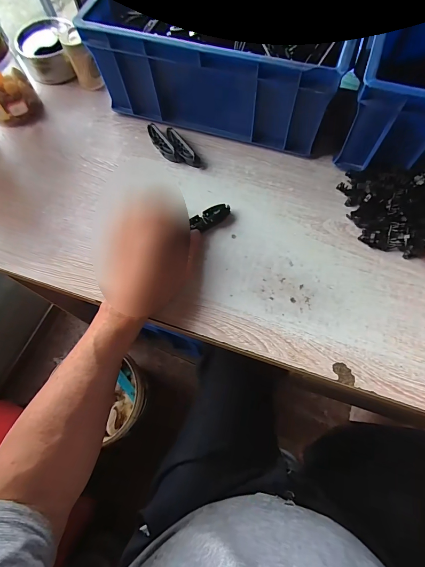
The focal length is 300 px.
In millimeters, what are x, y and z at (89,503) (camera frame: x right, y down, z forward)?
(-333, 595, 813)

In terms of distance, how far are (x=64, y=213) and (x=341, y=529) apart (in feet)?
1.722

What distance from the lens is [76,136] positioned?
0.483 meters

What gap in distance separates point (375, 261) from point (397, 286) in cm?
4.0

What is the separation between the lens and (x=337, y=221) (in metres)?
0.401

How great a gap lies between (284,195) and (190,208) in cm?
13.3

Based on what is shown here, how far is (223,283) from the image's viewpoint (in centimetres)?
37.7

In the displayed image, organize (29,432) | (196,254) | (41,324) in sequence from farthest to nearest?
1. (41,324)
2. (196,254)
3. (29,432)

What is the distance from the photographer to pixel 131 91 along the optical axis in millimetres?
440

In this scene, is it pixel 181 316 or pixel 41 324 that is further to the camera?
pixel 41 324

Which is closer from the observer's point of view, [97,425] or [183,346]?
[97,425]

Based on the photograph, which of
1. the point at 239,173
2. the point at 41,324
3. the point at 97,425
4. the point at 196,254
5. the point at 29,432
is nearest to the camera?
the point at 29,432

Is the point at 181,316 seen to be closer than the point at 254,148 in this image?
Yes

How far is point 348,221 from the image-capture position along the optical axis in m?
0.399

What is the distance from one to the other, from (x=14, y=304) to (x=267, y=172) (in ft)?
3.593

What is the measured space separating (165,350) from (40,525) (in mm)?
810

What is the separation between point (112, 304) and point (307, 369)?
0.743 feet

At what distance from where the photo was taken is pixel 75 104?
0.515 metres

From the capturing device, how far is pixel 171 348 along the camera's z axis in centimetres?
108.2

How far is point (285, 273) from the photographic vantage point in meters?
0.378

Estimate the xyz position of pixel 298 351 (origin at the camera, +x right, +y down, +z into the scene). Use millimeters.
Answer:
(98, 78, 342)

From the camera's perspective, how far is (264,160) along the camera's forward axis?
1.457ft

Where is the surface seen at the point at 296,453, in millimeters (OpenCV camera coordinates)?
(273, 556, 982)
